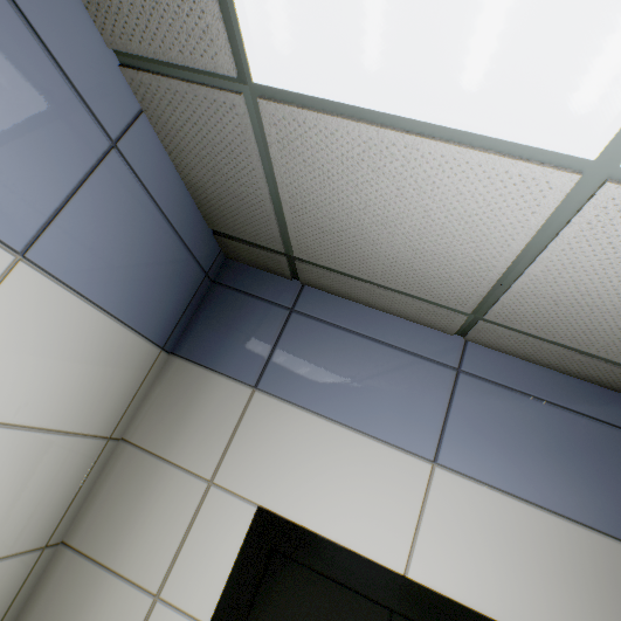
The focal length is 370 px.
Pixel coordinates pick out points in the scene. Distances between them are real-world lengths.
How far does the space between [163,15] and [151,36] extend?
0.34 feet

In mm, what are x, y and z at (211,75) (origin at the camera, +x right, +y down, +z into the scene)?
(-309, -735, 1148)

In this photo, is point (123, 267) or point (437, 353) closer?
point (123, 267)

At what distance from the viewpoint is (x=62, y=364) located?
1.50 meters

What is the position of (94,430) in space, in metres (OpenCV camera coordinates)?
(-1.02, 0.56, 1.82)

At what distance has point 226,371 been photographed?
7.01ft

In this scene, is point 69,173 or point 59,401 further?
point 59,401

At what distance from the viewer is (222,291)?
2333 mm

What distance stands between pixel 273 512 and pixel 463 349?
129 cm

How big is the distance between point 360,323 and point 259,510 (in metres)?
1.09

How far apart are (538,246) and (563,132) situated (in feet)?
1.52

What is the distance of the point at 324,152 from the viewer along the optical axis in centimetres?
123

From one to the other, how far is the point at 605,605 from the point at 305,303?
76.1 inches

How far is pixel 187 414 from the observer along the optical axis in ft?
6.77

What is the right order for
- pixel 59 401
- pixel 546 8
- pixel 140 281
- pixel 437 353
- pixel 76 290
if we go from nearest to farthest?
pixel 546 8 < pixel 76 290 < pixel 59 401 < pixel 140 281 < pixel 437 353

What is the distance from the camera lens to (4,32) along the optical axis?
942 mm

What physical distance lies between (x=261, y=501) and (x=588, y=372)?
175 cm

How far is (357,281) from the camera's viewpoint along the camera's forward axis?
78.2 inches

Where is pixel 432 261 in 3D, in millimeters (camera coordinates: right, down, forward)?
(509, -208, 1537)

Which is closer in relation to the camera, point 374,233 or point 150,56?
point 150,56

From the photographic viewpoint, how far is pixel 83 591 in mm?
1799

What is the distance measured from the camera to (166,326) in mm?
2077

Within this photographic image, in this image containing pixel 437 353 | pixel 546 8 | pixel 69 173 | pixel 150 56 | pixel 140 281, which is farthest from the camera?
pixel 437 353
